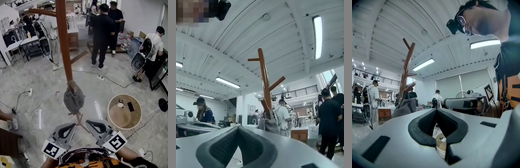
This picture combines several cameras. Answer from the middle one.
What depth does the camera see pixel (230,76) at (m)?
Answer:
2.78
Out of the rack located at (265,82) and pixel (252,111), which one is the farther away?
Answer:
pixel (252,111)
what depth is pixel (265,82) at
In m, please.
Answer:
0.35
